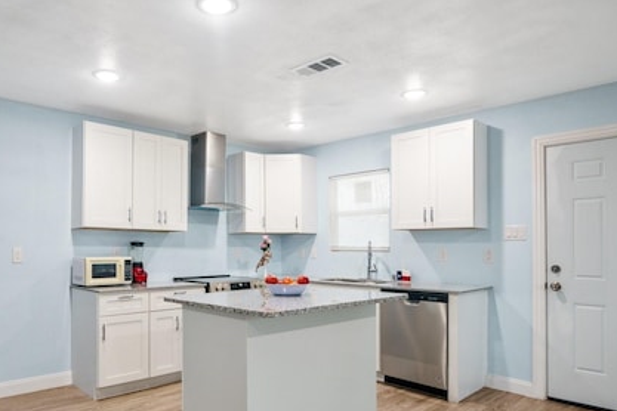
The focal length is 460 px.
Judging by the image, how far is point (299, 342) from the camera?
2.55 meters

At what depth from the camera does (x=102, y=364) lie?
348cm

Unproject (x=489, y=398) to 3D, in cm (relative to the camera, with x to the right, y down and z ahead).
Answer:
(147, 161, 391)

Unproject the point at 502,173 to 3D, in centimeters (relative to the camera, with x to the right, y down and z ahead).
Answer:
(166, -26, 432)

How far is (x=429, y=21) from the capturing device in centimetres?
275

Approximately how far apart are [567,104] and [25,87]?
4.30m

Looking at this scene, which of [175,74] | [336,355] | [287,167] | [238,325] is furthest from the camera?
[287,167]

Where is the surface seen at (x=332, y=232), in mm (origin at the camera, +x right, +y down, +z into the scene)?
(255, 337, 5503)

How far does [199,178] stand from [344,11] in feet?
8.70

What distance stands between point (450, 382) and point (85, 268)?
10.5 feet

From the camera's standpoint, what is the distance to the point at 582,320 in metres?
3.85

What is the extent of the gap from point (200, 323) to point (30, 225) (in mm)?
2170

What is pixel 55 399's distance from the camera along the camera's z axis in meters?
3.40

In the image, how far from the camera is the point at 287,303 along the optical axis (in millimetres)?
2491

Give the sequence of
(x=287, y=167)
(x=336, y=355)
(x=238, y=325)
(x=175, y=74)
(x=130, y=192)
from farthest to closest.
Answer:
(x=287, y=167)
(x=130, y=192)
(x=175, y=74)
(x=336, y=355)
(x=238, y=325)

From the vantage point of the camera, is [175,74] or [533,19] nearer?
[533,19]

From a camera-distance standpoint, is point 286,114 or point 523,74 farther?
point 286,114

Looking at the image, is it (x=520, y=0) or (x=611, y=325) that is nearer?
(x=520, y=0)

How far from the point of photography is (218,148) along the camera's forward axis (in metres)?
4.87

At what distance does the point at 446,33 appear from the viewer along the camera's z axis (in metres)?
2.91

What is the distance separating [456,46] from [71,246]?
3476 mm

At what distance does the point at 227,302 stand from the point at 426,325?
2.12 m

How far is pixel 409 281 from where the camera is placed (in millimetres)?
4506
